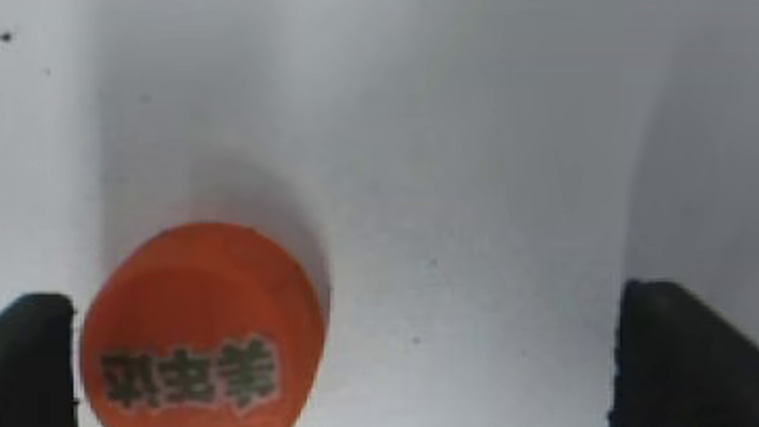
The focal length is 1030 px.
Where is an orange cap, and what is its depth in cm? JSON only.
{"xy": [207, 331], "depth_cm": 12.1}
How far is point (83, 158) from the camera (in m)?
0.131
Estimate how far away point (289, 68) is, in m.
0.124
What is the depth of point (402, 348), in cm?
13.1
